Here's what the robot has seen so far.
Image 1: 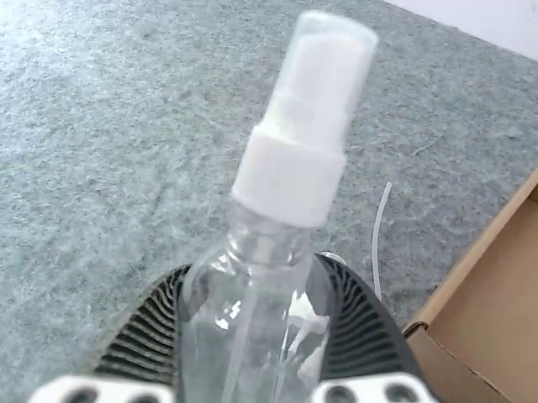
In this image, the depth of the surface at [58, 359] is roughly 20.4 cm.
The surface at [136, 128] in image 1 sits 29.9 cm from the camera.
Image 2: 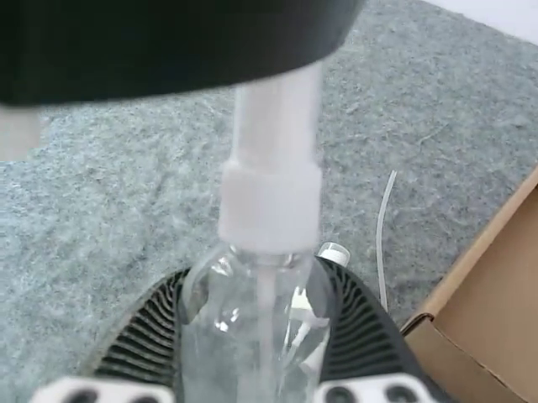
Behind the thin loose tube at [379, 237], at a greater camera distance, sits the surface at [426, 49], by 11.5 cm.
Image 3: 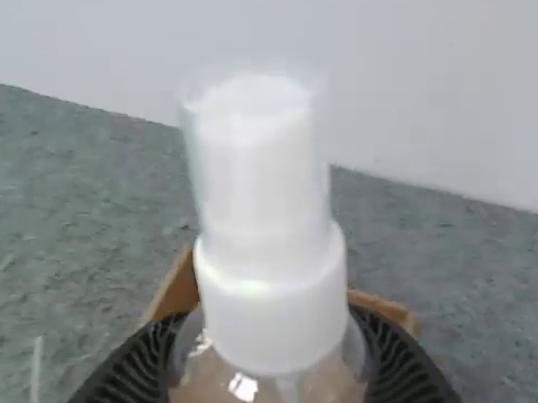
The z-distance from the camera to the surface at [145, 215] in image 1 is 25.6 cm.
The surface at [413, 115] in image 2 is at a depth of 32.3 cm.
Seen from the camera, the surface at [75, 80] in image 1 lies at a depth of 33.5 cm.
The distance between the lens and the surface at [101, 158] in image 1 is 28.0 cm.
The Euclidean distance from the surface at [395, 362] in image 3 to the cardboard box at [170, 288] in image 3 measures 26.4 cm.
